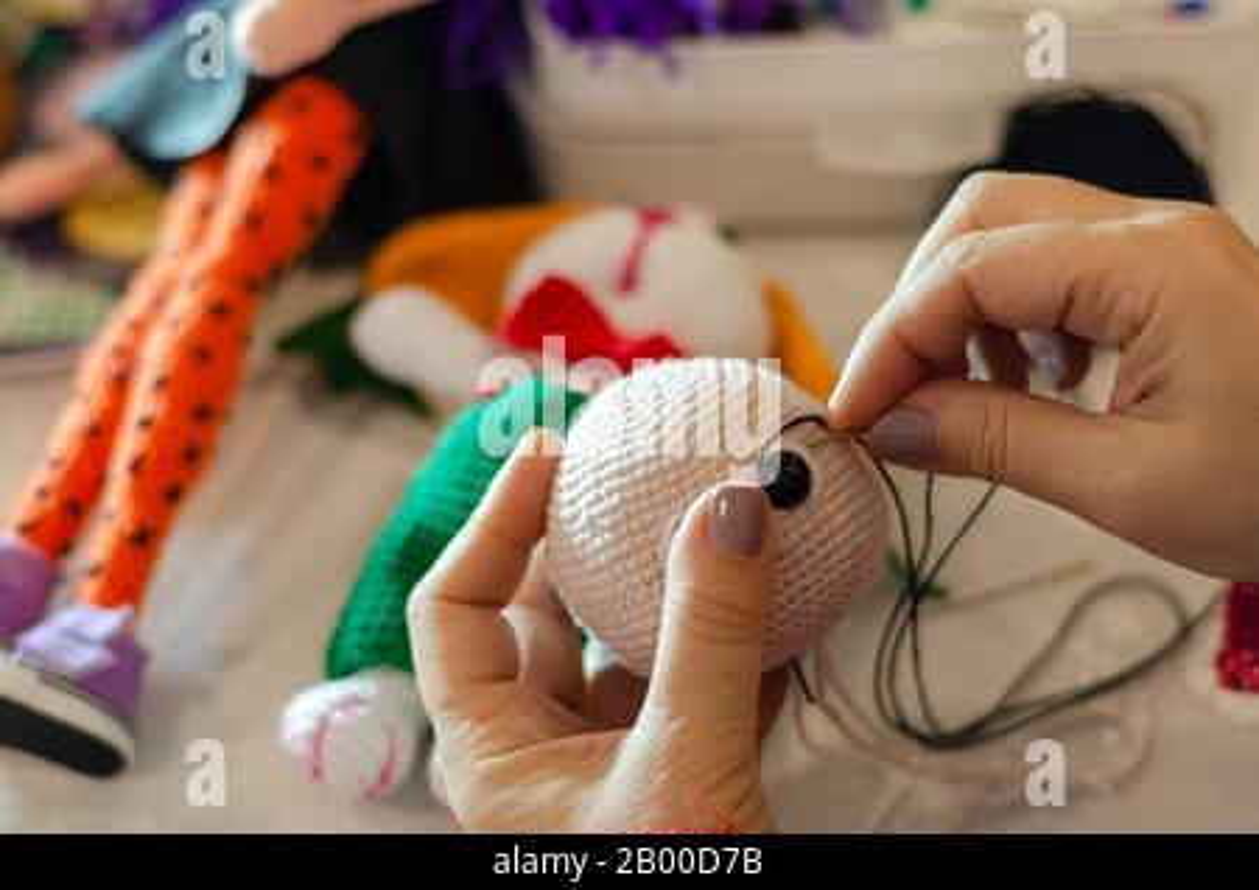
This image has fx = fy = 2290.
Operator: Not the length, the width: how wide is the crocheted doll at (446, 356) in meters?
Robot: Around 0.14 meters, I'd say.
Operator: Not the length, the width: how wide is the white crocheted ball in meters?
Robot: Around 0.08 meters, I'd say.
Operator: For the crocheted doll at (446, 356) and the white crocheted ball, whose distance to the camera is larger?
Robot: The crocheted doll is the farther one.
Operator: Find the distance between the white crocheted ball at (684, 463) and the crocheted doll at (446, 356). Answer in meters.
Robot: The distance is about 0.19 meters.
